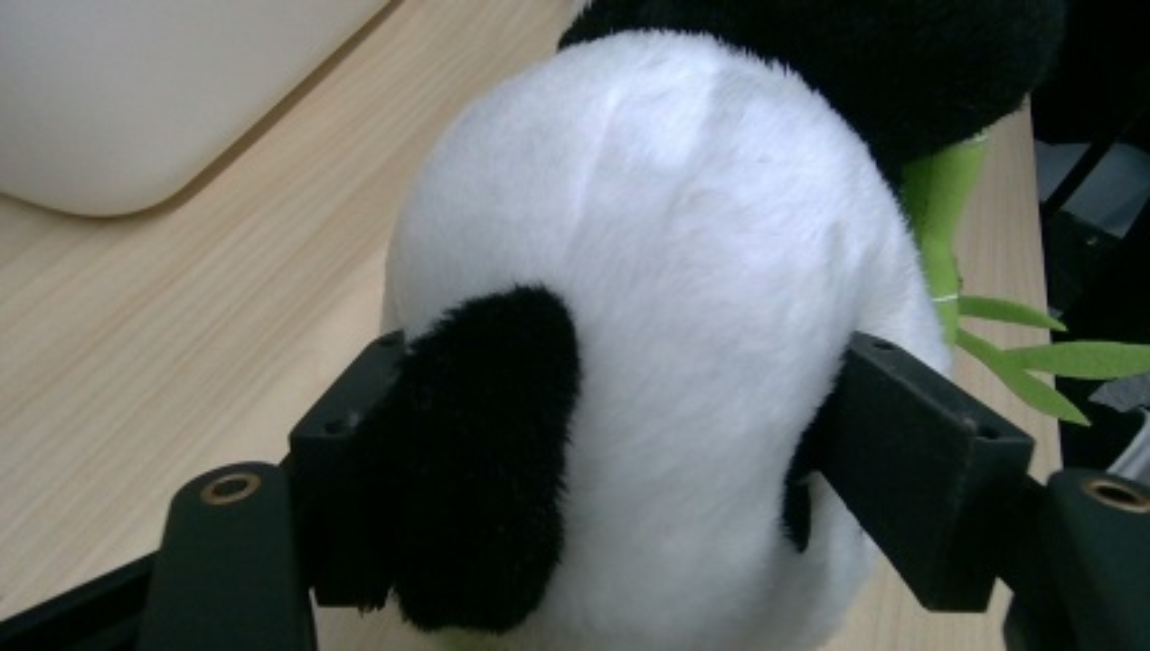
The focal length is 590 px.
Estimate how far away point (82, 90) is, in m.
0.173
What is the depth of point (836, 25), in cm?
9.4
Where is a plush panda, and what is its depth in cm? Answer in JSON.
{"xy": [652, 248], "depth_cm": 6.9}
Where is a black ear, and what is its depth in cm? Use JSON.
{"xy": [462, 448], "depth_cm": 6.5}
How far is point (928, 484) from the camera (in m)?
0.069
